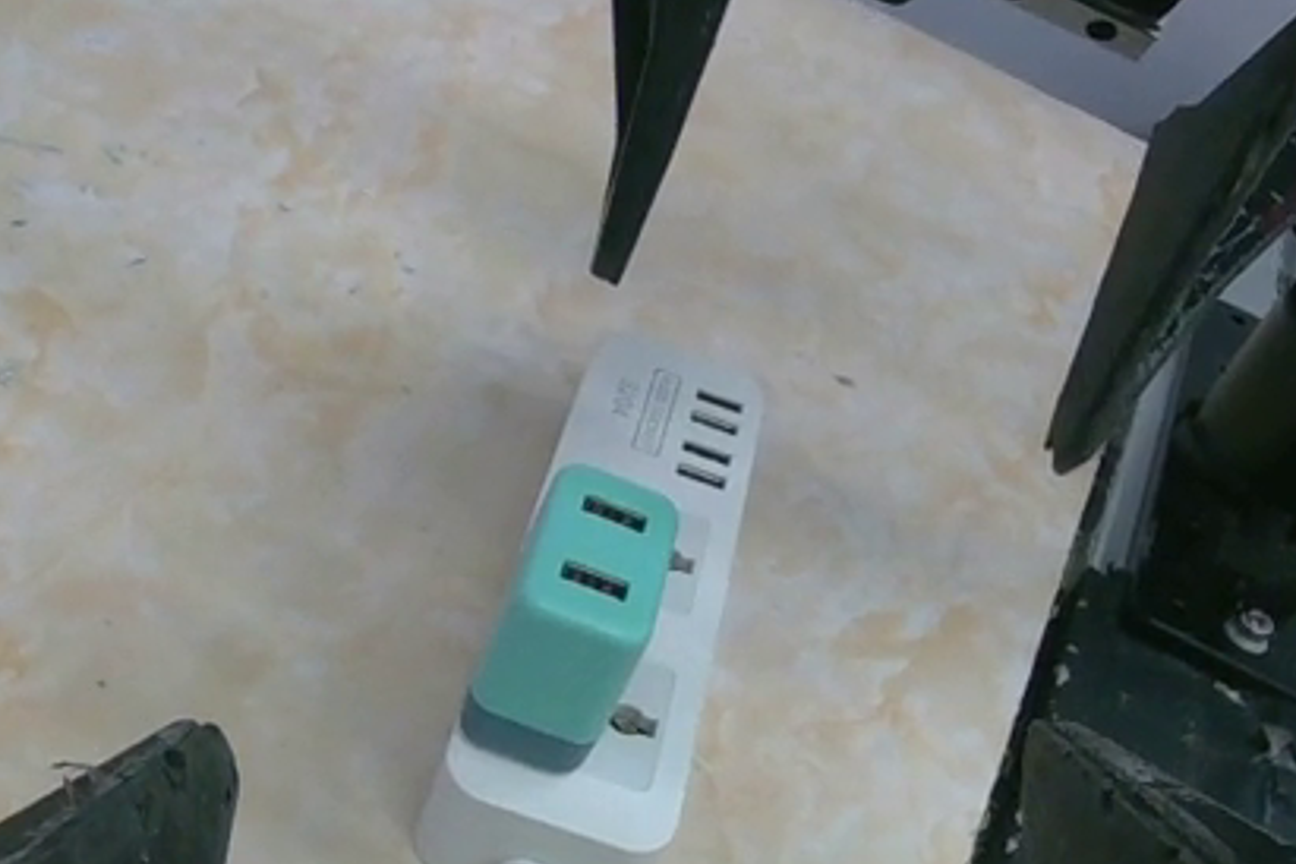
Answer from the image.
[request] For an observer way out past the teal plug at [575, 625] and the white power strip at [670, 417], facing the camera, which would be the background object, the white power strip at [670, 417] or the teal plug at [575, 625]?
[a] the teal plug
[b] the white power strip
[reply] a
[request] If you read the image row by row starting at the bottom edge, which of the white power strip at [670, 417] or the teal plug at [575, 625] comes up first?
[a] the white power strip
[b] the teal plug
[reply] b
